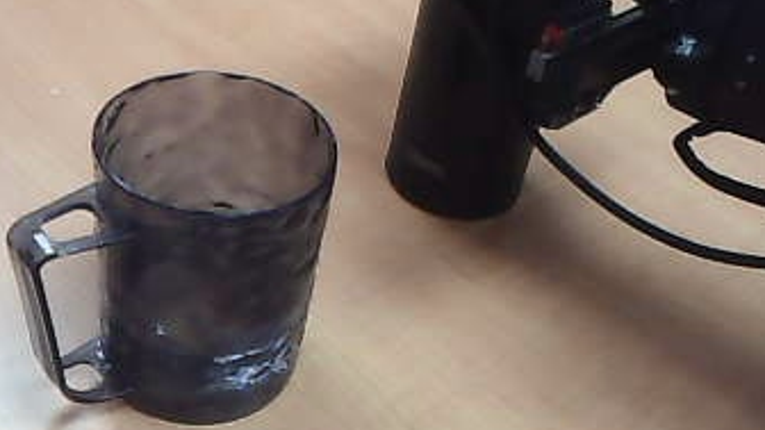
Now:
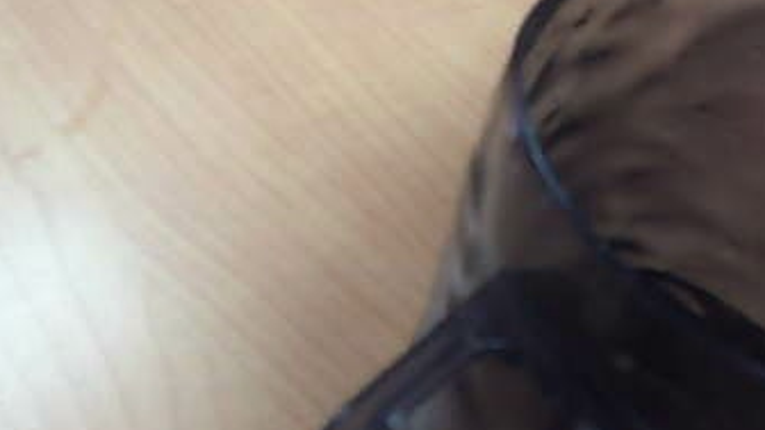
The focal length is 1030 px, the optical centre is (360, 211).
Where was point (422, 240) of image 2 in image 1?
hidden
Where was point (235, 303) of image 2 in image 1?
hidden
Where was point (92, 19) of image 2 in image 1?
out of view
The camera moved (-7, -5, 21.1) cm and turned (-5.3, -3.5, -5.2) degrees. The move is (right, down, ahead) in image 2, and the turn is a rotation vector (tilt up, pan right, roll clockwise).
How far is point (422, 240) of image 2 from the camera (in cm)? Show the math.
In image 1: hidden, so can't triangulate
Estimated depth ≈ 22.5 cm
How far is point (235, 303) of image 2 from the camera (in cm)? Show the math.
In image 1: hidden, so can't triangulate
Estimated depth ≈ 20.4 cm
